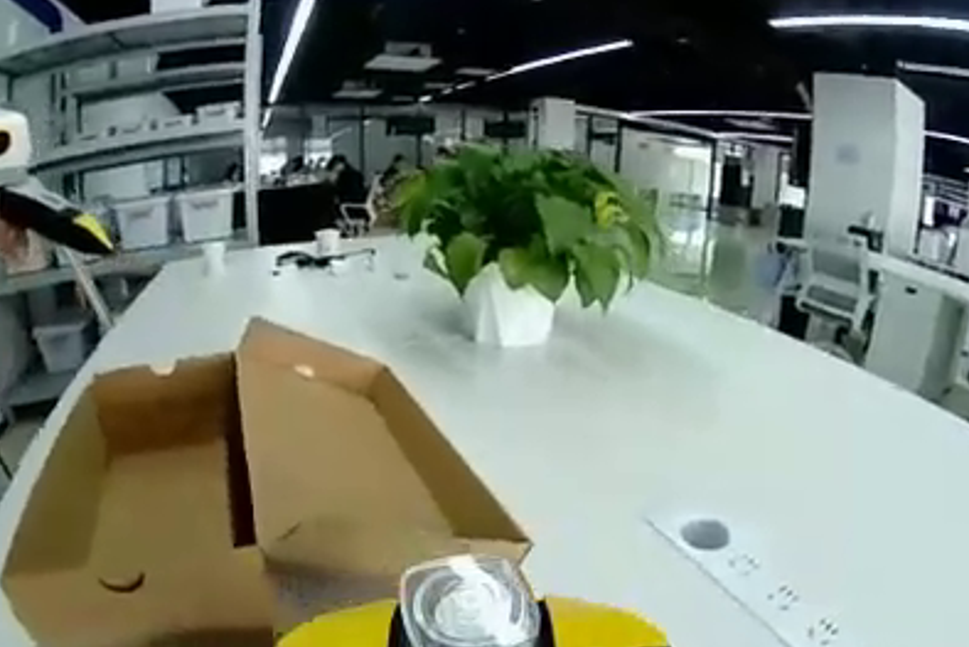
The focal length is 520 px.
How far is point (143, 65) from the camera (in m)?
2.63
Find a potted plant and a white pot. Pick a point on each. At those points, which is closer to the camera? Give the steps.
Potted plant: at (527, 225), depth ≈ 62.4 cm
White pot: at (505, 313), depth ≈ 71.8 cm
Depths: 62.4 < 71.8
Closer to the camera: potted plant
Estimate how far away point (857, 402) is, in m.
0.59
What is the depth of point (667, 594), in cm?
31.0
